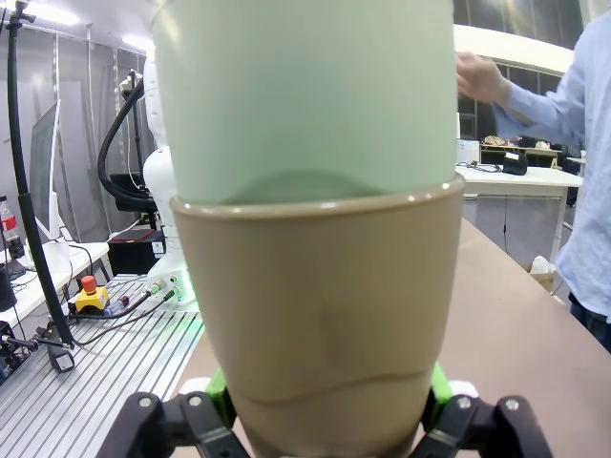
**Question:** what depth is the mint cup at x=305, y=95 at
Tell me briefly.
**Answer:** 5.1cm from the camera.

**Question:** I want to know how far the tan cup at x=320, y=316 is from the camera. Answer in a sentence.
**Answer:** It's 6.3cm away.

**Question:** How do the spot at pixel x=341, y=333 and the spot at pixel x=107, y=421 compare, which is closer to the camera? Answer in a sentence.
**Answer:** The spot at pixel x=341, y=333 sits closer.

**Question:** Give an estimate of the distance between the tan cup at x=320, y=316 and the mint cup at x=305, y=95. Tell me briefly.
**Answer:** ~3.9cm

